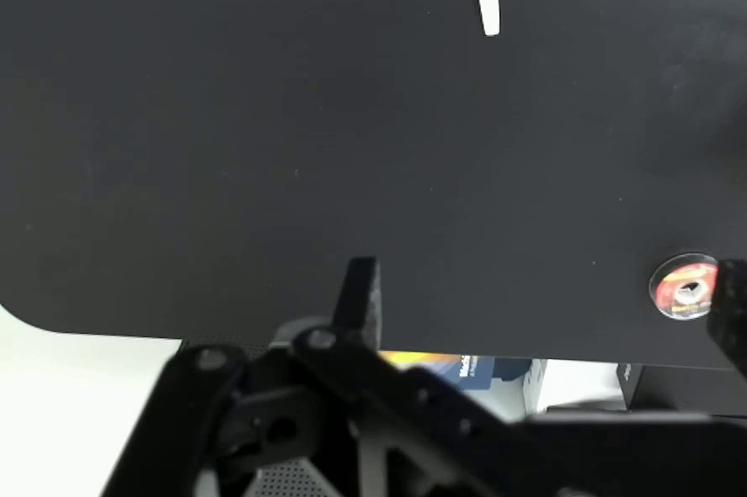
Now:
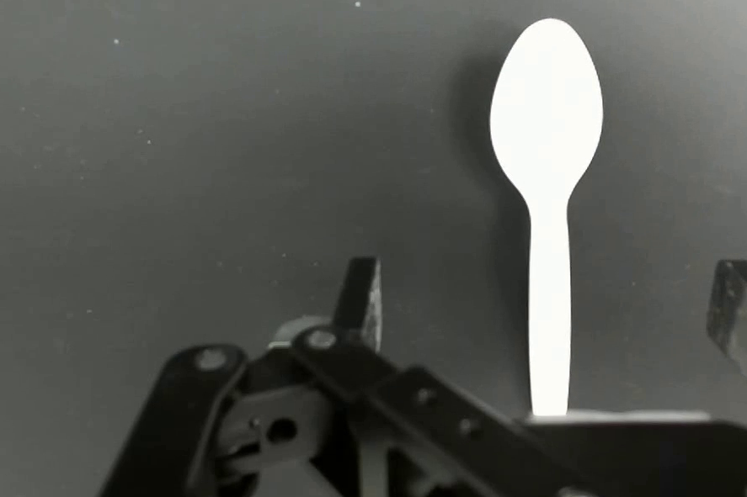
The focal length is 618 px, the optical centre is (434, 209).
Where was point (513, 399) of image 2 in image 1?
[473, 14]
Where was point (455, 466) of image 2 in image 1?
on the gripper
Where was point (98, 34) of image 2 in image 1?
out of view
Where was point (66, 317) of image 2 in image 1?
out of view
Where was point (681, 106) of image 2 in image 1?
out of view
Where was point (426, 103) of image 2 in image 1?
out of view
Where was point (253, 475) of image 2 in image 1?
on the gripper
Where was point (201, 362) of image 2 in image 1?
on the gripper
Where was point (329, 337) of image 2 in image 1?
on the gripper
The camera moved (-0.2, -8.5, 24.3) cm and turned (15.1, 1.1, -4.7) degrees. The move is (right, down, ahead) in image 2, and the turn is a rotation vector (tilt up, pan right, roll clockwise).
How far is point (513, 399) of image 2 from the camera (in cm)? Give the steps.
Match in image 1: (473, 14)
Lens distortion: small
With the camera's turn undone = (473, 14) rotated by (-15.1, -1.1, 4.7) degrees = (468, 186)
Disparity in y = 186 − 399 = -213 px
Pixels from centre = 186 − 209 = -23 px
Depth = (focal length × move down − pixels from centre × move ahead) / disparity = (618 × (-8.5) − (-23) × 24.3) / (-213) = (-5253 − (-558.9)) / (-213) = -4694.1 / (-213) = 22.0 cm
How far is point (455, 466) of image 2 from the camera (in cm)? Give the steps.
Match in image 1: it moves with the camera, so can't triangulate
Estimated depth ≈ 7.9 cm
